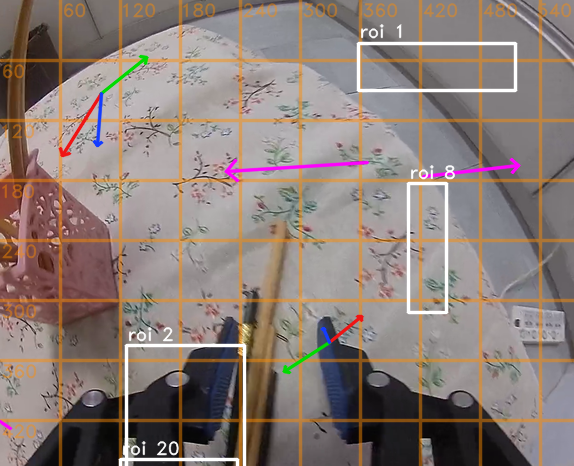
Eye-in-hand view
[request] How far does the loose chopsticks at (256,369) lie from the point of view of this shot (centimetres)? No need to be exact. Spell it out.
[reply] Sixteen centimetres
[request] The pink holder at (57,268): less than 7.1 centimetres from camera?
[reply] No
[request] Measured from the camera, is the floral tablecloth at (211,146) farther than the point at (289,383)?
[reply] Yes
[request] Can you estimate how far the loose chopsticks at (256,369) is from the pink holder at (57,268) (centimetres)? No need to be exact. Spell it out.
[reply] Thirteen centimetres
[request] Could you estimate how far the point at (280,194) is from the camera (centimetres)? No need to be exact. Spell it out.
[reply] Twenty centimetres
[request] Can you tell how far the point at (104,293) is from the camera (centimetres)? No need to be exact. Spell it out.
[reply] Sixteen centimetres
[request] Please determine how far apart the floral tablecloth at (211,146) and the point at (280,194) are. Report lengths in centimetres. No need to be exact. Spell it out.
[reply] Eight centimetres
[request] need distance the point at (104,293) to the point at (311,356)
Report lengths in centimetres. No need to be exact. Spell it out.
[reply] Fourteen centimetres
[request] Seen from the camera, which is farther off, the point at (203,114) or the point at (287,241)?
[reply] The point at (203,114)
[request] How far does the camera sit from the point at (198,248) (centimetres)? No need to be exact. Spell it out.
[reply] Nineteen centimetres
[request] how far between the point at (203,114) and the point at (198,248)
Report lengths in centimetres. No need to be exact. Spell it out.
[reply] Thirteen centimetres
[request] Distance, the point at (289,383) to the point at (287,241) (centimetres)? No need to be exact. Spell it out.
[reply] Nine centimetres
